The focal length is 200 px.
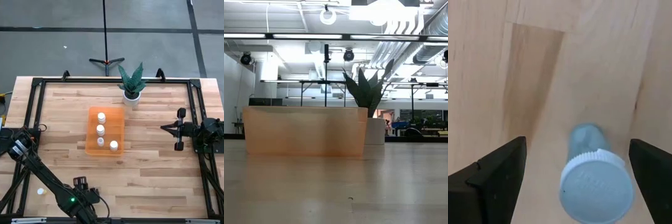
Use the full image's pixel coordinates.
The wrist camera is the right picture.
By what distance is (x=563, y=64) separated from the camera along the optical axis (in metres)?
0.13

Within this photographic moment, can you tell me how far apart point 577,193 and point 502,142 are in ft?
0.27

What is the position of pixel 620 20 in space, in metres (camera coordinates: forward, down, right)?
(0.126, -0.058, 0.038)

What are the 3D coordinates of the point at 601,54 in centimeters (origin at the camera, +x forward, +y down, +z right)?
(13.0, -3.7, 2.7)

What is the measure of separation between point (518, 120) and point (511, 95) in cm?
1.7

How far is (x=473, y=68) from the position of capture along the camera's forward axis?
0.14 meters

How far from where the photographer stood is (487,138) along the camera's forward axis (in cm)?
14.4

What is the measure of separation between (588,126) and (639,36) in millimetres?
66

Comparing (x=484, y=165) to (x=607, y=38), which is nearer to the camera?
(x=484, y=165)

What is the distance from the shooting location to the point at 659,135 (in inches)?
5.33

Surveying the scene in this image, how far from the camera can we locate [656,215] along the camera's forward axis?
0.08m

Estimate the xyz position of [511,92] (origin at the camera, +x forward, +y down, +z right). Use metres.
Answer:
(0.138, -0.013, -0.033)

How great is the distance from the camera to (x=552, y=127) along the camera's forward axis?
0.458ft

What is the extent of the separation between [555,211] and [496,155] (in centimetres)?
8.9

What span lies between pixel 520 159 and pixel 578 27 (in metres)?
0.09

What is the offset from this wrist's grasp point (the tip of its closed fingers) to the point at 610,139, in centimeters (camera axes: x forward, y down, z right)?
(2.9, -0.1, 2.3)

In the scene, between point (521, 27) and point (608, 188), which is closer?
point (608, 188)

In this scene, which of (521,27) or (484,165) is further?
(521,27)

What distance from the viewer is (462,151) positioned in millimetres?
147

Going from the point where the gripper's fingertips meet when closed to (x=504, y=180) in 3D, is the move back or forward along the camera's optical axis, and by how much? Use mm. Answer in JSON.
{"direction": "back", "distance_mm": 33}

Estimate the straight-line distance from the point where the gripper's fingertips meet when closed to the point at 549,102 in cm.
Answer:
4.3

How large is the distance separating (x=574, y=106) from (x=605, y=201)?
7.0cm

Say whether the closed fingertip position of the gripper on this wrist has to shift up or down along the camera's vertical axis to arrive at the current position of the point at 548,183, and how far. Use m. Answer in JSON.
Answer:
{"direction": "down", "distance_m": 0.032}

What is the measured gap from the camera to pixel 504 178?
7.7 centimetres

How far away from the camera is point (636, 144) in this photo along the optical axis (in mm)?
95
